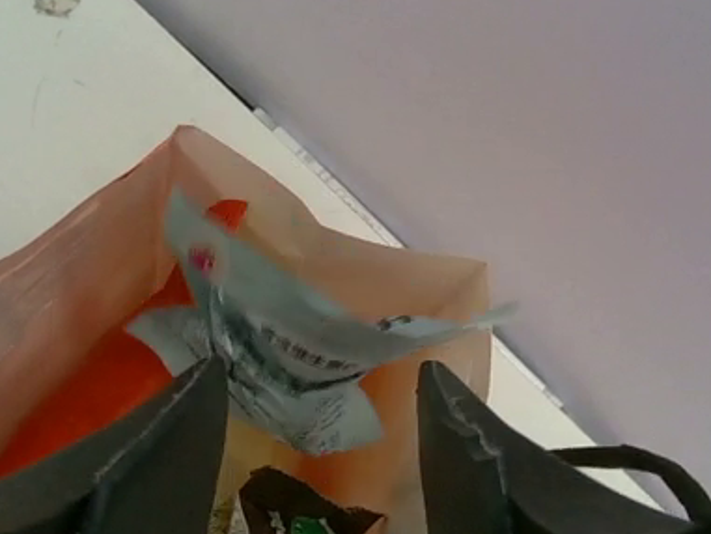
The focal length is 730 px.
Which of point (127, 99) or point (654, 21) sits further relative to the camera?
point (127, 99)

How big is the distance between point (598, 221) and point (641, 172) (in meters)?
0.046

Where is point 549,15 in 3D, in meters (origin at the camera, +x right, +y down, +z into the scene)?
(0.096, -0.124, 0.366)

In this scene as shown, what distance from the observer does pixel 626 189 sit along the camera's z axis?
39.9 centimetres

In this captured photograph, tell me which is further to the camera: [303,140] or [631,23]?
[303,140]

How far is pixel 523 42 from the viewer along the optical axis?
0.386 meters

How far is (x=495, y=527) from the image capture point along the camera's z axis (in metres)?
0.073

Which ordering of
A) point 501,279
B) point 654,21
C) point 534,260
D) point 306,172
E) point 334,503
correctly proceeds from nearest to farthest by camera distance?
point 334,503 → point 654,21 → point 534,260 → point 501,279 → point 306,172

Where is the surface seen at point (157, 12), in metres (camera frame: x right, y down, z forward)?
(-0.155, -0.199, 0.579)

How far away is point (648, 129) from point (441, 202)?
16.6 centimetres

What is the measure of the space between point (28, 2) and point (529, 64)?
1.231 ft

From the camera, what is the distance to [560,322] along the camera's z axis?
1.638 ft

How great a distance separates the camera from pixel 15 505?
0.074 m

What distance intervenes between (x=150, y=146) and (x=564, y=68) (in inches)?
11.46

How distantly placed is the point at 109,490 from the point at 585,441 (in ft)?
1.634

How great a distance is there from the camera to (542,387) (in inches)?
21.34

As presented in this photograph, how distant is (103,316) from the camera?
0.778 feet

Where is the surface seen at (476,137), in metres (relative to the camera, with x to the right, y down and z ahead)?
(0.074, -0.078, 0.448)

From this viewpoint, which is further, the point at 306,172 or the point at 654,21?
the point at 306,172

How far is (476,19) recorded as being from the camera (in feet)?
1.300

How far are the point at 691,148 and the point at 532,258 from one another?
142 millimetres

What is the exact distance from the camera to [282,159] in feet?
1.802

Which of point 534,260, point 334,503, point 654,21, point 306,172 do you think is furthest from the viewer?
point 306,172
